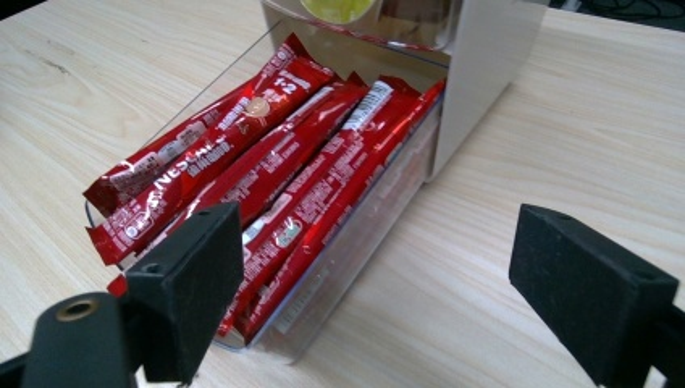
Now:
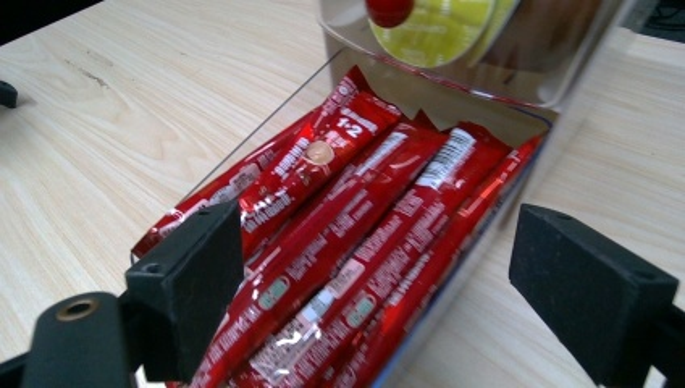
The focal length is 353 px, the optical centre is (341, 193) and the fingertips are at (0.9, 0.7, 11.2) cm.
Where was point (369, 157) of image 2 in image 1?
[299, 107]
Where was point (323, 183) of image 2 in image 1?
[261, 133]
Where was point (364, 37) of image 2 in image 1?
[292, 2]
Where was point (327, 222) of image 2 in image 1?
[258, 159]
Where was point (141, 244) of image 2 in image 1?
[92, 189]
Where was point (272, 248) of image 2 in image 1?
[208, 182]
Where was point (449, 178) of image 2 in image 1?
[368, 121]
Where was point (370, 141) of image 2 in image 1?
[304, 97]
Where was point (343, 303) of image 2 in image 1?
[273, 227]
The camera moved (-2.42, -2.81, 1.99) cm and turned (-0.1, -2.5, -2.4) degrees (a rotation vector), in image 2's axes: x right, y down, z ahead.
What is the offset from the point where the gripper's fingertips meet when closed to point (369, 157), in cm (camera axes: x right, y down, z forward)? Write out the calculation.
In image 1: (299, 107)
Lens distortion: small
With the camera's turn undone = (299, 107) rotated by (0.1, 2.5, 2.4) degrees = (318, 105)
Shift in y = 105 - 157 = -52 px
Pixels from centre = 105 - 193 = -88 px
Depth = (focal length * move down - pixels from centre * move ahead) / shift = (353 * (-2.81) - (-88) * 1.99) / (-52) = (-991.93 - (-175.12)) / (-52) = -816.81 / (-52) = 15.7 cm
Right of the camera = (x - centre x) * depth / focal length = (369 - 341) * 15.7 / 353 = 1.2 cm
Down from the camera = (y - centre y) * depth / focal length = (157 - 193) * 15.7 / 353 = -1.6 cm
Offset = (right, down, depth) - fingertips = (1.2, -1.6, 15.7) - (0.9, 0.7, 11.2) = (0.3, -2.3, 4.5) cm
Is that point where the fingertips would close? no
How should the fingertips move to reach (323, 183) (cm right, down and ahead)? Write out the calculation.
In image 1: (261, 133)
Lens distortion: small
With the camera's turn undone = (261, 133) rotated by (0.1, 2.5, 2.4) degrees = (280, 130)
Shift in y = 130 - 183 = -53 px
Pixels from centre = 130 - 193 = -63 px
Depth = (focal length * move down - pixels from centre * move ahead) / shift = (353 * (-2.81) - (-63) * 1.99) / (-53) = (-991.93 - (-125.37)) / (-53) = -866.56 / (-53) = 16.4 cm
Right of the camera = (x - centre x) * depth / focal length = (323 - 341) * 16.4 / 353 = -0.8 cm
Down from the camera = (y - centre y) * depth / focal length = (183 - 193) * 16.4 / 353 = -0.5 cm
Offset = (right, down, depth) - fingertips = (-0.8, -0.5, 16.4) - (0.9, 0.7, 11.2) = (-1.7, -1.2, 5.2) cm
Is that point where the fingertips would close? no
